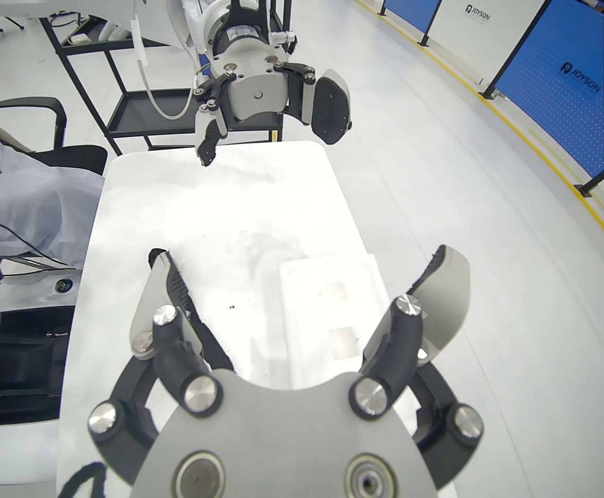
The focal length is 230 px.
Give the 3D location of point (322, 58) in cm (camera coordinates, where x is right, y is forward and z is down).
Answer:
(29.2, 238.3, -199.9)

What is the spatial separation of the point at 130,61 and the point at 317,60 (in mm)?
1927

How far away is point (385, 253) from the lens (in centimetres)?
125.8

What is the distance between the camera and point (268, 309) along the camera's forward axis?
43.7 centimetres

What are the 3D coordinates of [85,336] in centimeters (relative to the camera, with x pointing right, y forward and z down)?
(-37.7, 37.7, 17.3)

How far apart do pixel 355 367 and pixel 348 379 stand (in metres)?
0.374

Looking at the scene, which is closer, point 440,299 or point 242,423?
point 242,423

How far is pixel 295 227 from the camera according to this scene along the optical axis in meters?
0.537

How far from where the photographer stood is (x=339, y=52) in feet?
8.238

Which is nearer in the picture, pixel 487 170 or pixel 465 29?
pixel 487 170

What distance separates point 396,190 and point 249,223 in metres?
1.292

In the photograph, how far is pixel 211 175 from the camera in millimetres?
593

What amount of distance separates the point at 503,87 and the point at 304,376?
3137 millimetres

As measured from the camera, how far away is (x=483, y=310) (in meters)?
1.124

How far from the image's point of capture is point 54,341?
2.085 feet

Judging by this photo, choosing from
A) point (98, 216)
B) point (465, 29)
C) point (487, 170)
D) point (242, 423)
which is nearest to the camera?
point (242, 423)

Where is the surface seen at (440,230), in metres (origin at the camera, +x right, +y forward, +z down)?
(0.901, 1.368, -0.059)

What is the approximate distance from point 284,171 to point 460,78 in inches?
123.02

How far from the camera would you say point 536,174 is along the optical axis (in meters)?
1.736

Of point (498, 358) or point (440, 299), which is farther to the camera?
point (498, 358)

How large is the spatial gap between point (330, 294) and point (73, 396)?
468mm

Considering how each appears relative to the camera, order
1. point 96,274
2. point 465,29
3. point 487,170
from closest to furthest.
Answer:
point 96,274 < point 487,170 < point 465,29

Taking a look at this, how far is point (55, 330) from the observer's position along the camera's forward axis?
0.657 meters
